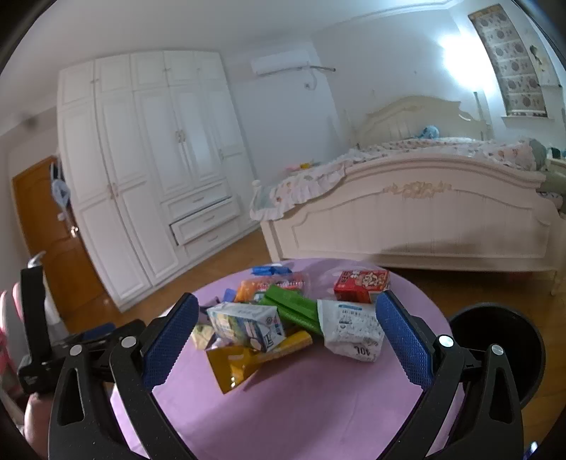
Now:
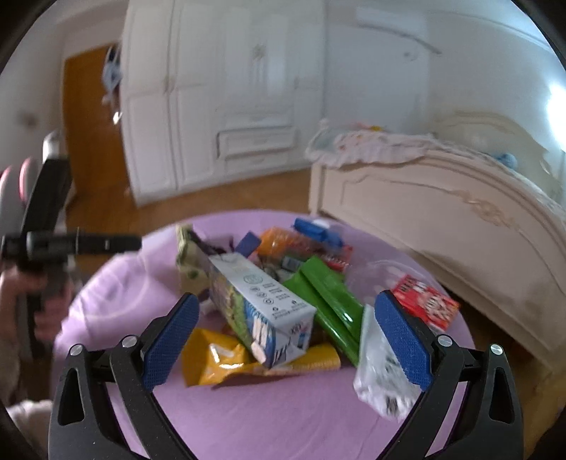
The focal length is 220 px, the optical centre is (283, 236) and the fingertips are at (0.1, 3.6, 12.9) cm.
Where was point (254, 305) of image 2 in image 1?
[241, 316]
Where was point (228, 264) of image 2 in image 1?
[220, 307]
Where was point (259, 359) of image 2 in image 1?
[257, 348]
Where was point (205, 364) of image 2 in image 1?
[231, 373]
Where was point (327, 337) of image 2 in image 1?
[299, 327]
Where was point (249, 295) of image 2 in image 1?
[238, 314]
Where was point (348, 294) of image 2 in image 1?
[303, 298]
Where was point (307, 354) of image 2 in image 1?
[287, 338]
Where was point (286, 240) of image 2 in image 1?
[254, 285]
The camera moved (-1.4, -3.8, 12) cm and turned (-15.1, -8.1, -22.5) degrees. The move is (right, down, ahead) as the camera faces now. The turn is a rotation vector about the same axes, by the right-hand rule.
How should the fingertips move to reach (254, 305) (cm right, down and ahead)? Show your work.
Match in image 1: (241, 316)
Lens distortion: small
Corrected for the turn = (241, 316) rotated by (15.1, 8.1, 22.5) degrees = (259, 241)
Parallax in y = 241 - 305 = -64 px
Pixels from centre = 241 - 236 = 5 px
Depth = (focal length × move down - pixels from centre × move ahead) / parallax = (220 × (-3.8) - 5 × 12) / (-64) = (-836 - 60) / (-64) = -896 / (-64) = 14.0 cm
Right of the camera ≈ -1.9 cm
Down from the camera ≈ 4.6 cm
From the fingertips = (right, down, depth) - fingertips = (-1.9, 4.6, 14.0) - (0.1, 3.6, 12.9) = (-2.0, 1.0, 1.1) cm
Would closing now pinch that exact spot? maybe
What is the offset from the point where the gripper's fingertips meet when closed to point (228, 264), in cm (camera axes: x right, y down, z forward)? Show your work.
Match in image 1: (220, 307)
Lens distortion: too large to triangulate
Depth ≈ 20.8 cm
Right of the camera ≈ -5.4 cm
Down from the camera ≈ 2.7 cm
From the fingertips = (right, down, depth) - fingertips = (-5.4, 2.7, 20.8) - (0.1, 3.6, 12.9) = (-5.5, -0.9, 7.9) cm
Would closing now pinch that exact spot? no
